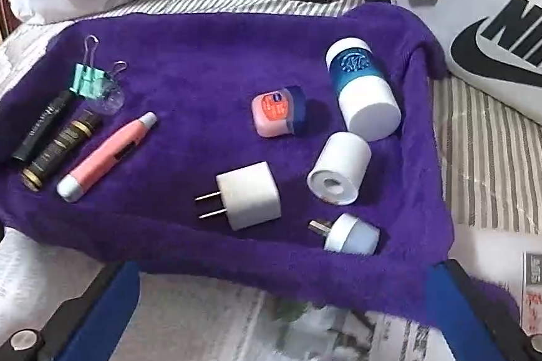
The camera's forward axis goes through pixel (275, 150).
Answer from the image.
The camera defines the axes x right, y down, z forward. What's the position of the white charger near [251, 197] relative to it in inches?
(-0.7, 0.9, 7.8)

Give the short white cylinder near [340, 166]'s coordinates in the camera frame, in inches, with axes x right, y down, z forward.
(1.2, 0.2, 8.1)

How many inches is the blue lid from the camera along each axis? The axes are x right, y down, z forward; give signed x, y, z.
(0.4, -1.3, 9.8)

